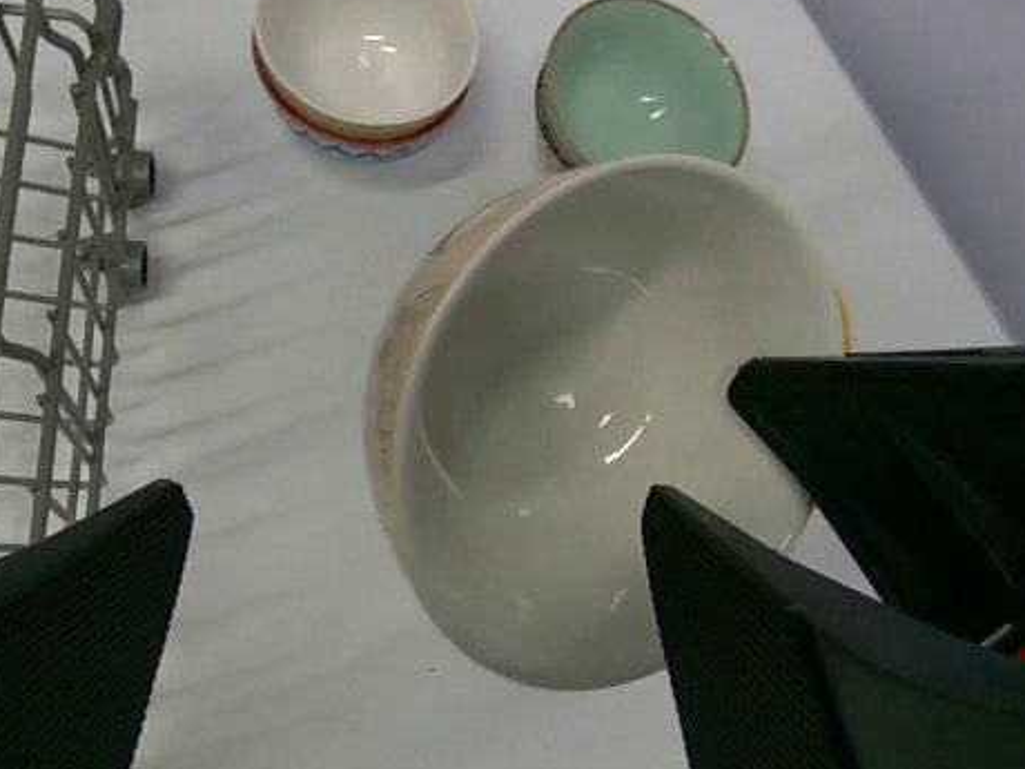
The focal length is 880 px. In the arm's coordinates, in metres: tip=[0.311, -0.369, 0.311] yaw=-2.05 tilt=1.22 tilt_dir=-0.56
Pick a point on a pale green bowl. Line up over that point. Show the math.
Pale green bowl: at (636, 79)
Where the gripper would land: (392, 522)
Gap right in the image ≈ 0.167 m
Gap up in the image ≈ 0.305 m
Image right, in the arm's axes = (cos(yaw), sin(yaw)) = (cos(-2.05), sin(-2.05)) = (-0.461, -0.887)
Image up, in the arm's axes = (-sin(yaw), cos(yaw)) = (0.887, -0.461)
Move = gap right × image right + gap up × image up = 0.167 × (-0.461, -0.887) + 0.305 × (0.887, -0.461) = (0.194, -0.289) m
Goal = tip + move = (0.311, -0.369) + (0.194, -0.289) = (0.505, -0.658) m
Length of the move = √(0.194² + (-0.289)²) = 0.348 m
Already lined up (within 0.02 m)? 0.348 ≥ 0.02, so no
